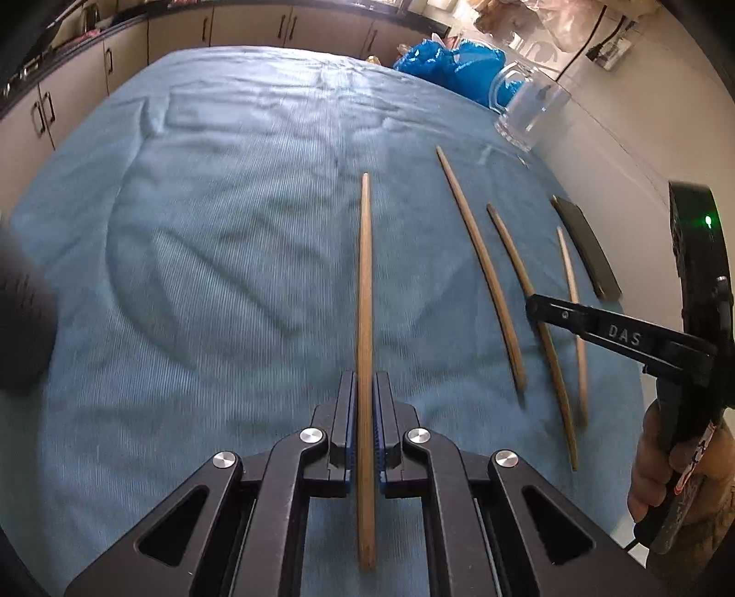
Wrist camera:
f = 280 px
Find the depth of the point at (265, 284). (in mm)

135 millimeters.

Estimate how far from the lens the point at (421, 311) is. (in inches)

Its depth is about 6.2 inches.

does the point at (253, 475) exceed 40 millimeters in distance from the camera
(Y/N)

Y

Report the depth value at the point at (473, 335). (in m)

About 0.164 meters from the camera.

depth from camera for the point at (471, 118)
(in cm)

The depth is 35.7 centimeters.

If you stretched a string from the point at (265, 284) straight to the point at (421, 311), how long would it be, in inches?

Approximately 3.4 inches.

